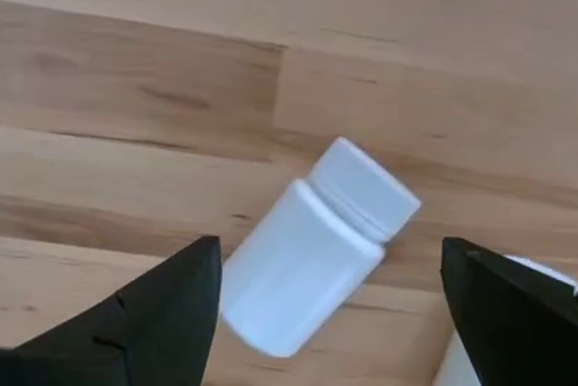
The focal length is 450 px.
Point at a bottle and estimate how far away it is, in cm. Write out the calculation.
Position in the image: (310, 252)
Opposite edges: (241, 336), (381, 167)
Apparent size = √((381 - 241)² + (336 - 167)²) = 219 px
True size ≈ 7.2 cm
Depth = focal length · true size / apparent size = 450 · 7.2 / 219 = 14.8 cm
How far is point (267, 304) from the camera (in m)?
0.15
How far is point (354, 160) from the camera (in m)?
0.14
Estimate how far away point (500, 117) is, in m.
0.17
